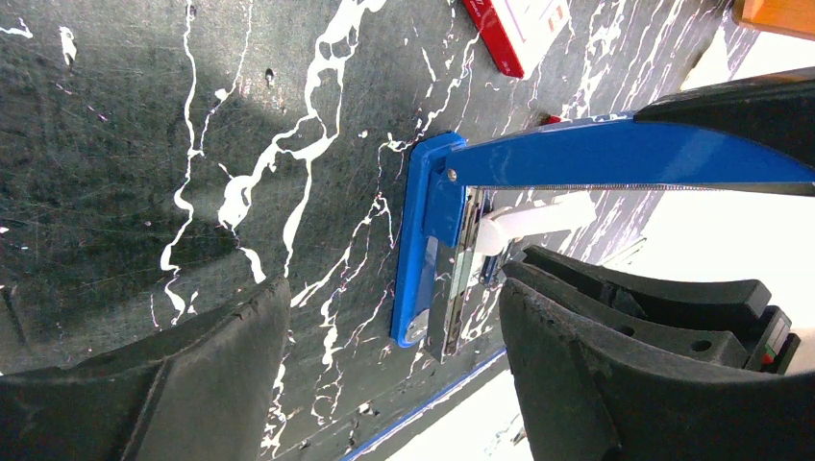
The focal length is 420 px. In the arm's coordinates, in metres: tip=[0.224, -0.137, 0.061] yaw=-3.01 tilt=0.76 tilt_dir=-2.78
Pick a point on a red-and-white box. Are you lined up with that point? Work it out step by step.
Red-and-white box: at (519, 24)
Where the gripper would land if lowered straight down: (315, 219)
Error right in the picture ≈ 0.102 m
Error up in the picture ≈ 0.062 m
Picture right, in the arm's axes = (cos(yaw), sin(yaw)) = (cos(-3.01), sin(-3.01)) = (-0.991, -0.131)
Picture up, in the arm's axes = (-sin(yaw), cos(yaw)) = (0.131, -0.991)
Move = error right × picture right + error up × picture up = 0.102 × (-0.991, -0.131) + 0.062 × (0.131, -0.991) = (-0.093, -0.075) m
Goal = tip + move = (0.224, -0.137) + (-0.093, -0.075) = (0.131, -0.212) m
Length of the move = √((-0.093)² + (-0.075)²) = 0.119 m
Lined up (within 0.02 m)? 0.119 ≥ 0.02, so no
